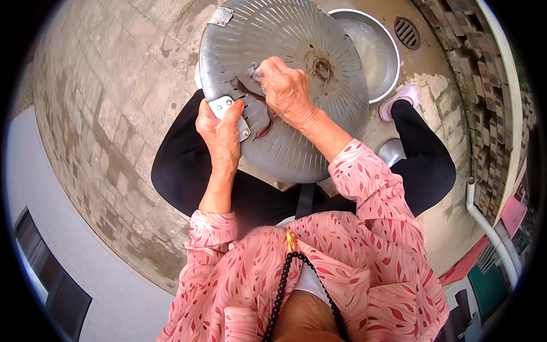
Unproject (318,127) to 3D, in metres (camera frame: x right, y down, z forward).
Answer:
(0.066, -0.062, 0.250)

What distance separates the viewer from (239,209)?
40.4 centimetres

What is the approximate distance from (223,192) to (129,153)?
0.856 meters

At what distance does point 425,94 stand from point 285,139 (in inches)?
28.84

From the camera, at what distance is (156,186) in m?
0.263

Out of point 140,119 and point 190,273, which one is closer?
point 190,273

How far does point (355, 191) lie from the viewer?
0.254m

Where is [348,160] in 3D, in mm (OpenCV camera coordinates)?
(114, -13, 249)

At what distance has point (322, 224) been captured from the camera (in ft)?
0.879

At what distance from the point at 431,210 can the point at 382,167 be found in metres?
1.074

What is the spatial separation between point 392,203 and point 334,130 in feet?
0.459

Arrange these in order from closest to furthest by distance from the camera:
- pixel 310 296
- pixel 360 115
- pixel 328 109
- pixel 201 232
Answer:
pixel 310 296, pixel 201 232, pixel 328 109, pixel 360 115

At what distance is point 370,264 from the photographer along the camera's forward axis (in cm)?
16.7

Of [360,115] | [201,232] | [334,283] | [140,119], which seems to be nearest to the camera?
[334,283]

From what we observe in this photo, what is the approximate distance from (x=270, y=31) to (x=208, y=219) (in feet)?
1.173

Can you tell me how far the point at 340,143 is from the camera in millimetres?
249

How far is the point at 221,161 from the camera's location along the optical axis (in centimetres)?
24.5

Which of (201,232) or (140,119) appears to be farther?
(140,119)

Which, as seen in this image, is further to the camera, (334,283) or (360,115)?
(360,115)

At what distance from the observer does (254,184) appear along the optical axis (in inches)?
16.51

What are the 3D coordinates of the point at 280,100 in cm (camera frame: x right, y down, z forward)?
(1.0, -9.6, 23.2)

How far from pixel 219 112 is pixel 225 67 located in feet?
0.242

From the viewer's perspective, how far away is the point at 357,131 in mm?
443
